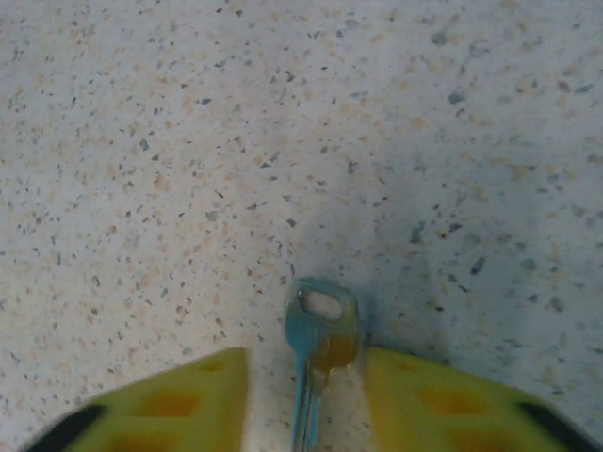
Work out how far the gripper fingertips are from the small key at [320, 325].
11 mm
